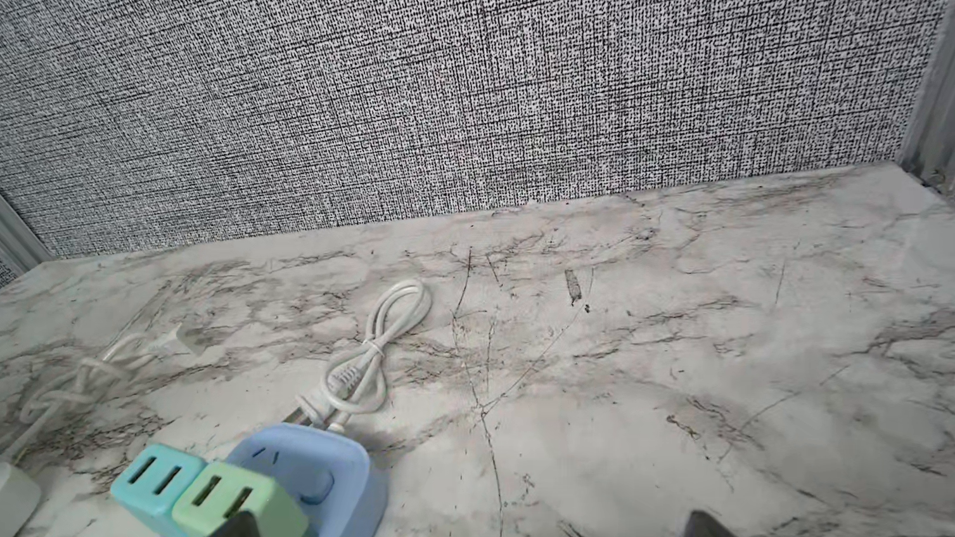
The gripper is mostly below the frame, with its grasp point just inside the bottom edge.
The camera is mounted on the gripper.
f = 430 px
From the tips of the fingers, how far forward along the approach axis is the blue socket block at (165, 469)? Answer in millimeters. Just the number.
77
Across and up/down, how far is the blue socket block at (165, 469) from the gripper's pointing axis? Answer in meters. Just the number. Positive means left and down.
(+0.137, +0.065)
